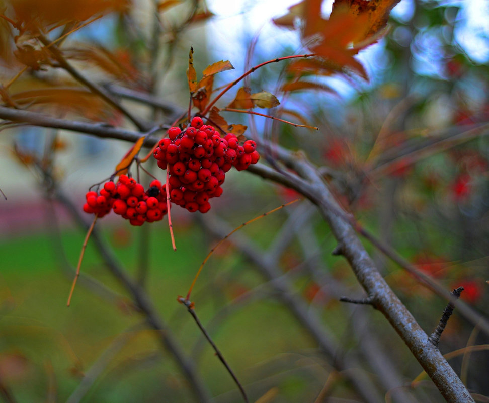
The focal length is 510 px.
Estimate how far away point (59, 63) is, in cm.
37.1
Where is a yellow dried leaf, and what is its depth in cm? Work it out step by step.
Pixel: (129, 157)
Opposite edges: (117, 174), (144, 136)
Size in pixels = √((144 − 117)² + (174 − 136)²) = 47 px
Physical size ≈ 3.0 cm
Distance from the camera = focal length × physical size / size in pixels = 510 × 3.0 / 47 = 32.6 cm
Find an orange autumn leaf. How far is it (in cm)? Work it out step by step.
Pixel: (191, 72)
Opposite edges: (190, 46), (192, 93)
Size in pixels = √((192 − 190)² + (93 − 46)²) = 47 px
Physical size ≈ 2.8 cm
Distance from the camera = focal length × physical size / size in pixels = 510 × 2.8 / 47 = 30.4 cm
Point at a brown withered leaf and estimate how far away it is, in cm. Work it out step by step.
Pixel: (306, 86)
Opposite edges: (281, 86), (335, 91)
Size in pixels = √((335 − 281)² + (91 − 86)²) = 54 px
Physical size ≈ 4.2 cm
Distance from the camera = focal length × physical size / size in pixels = 510 × 4.2 / 54 = 39.7 cm
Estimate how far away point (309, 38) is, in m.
0.36
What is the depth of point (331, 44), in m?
0.34
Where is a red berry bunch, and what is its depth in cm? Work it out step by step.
Pixel: (200, 163)
Opposite edges: (168, 179), (251, 140)
Size in pixels = √((251 − 168)² + (179 − 140)²) = 92 px
Physical size ≈ 5.6 cm
Distance from the camera = focal length × physical size / size in pixels = 510 × 5.6 / 92 = 31.0 cm
